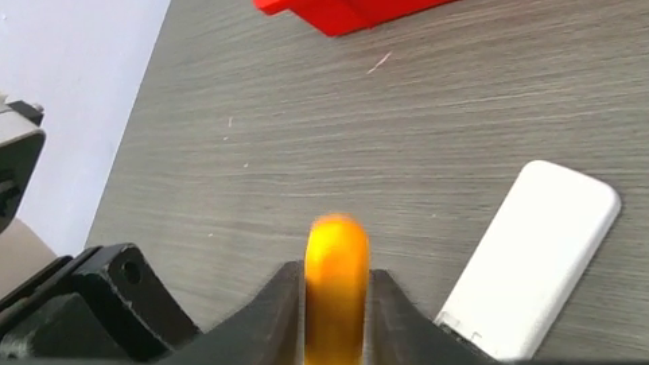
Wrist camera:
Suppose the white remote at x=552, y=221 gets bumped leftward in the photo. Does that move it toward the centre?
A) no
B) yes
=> B) yes
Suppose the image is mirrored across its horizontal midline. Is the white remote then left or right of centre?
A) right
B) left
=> A) right
